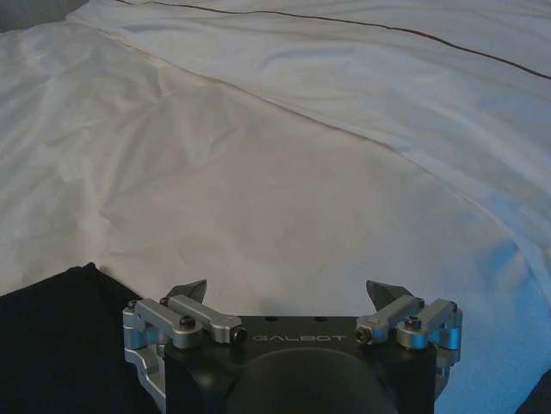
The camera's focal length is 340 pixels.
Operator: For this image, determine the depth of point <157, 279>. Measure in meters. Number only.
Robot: 0.281
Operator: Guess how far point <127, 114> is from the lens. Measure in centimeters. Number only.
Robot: 50.4
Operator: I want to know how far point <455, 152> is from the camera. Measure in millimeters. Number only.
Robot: 323
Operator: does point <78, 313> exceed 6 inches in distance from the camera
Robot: Yes
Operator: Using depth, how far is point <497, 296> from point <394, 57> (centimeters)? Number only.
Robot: 28.4
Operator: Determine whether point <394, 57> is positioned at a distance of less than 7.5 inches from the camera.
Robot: No
